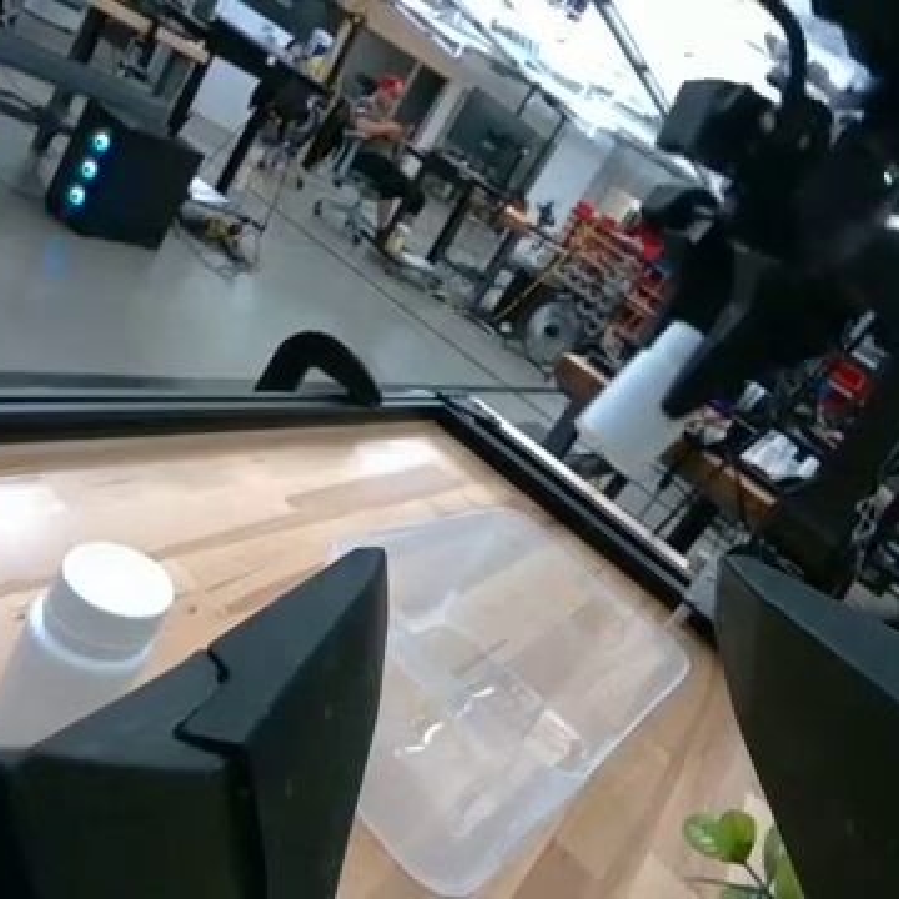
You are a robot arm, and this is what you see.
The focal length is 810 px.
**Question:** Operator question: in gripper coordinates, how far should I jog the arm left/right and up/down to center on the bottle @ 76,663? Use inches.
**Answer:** left 5.5in, down 3.5in

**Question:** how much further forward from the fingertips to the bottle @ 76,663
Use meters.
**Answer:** 0.116m

